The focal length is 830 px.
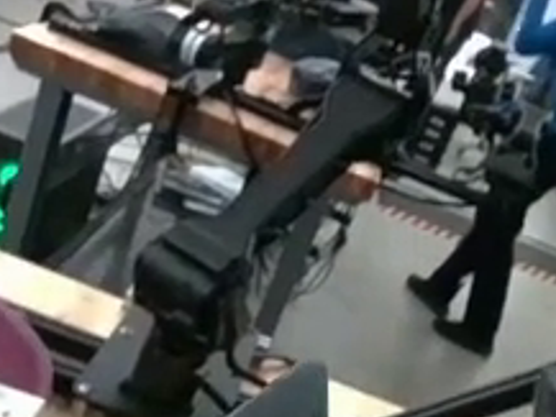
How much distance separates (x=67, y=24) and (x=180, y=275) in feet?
4.004

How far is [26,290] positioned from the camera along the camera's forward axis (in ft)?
2.658

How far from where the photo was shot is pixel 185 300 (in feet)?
2.135

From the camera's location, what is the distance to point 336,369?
101.48 inches

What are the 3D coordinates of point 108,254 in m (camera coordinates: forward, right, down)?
(2.442, -0.479, 0.137)

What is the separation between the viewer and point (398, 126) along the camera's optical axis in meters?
0.759

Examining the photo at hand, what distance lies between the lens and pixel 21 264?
2.782ft

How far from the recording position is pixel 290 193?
28.32 inches

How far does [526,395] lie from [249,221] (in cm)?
26.8

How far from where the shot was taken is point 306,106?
1756mm

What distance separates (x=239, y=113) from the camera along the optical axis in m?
1.696

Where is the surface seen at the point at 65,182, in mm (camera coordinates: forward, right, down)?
(2007, -490, -56)

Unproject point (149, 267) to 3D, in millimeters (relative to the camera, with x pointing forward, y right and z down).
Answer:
(665, -99, 47)

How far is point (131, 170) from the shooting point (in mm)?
2734

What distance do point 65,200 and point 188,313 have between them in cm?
149.7
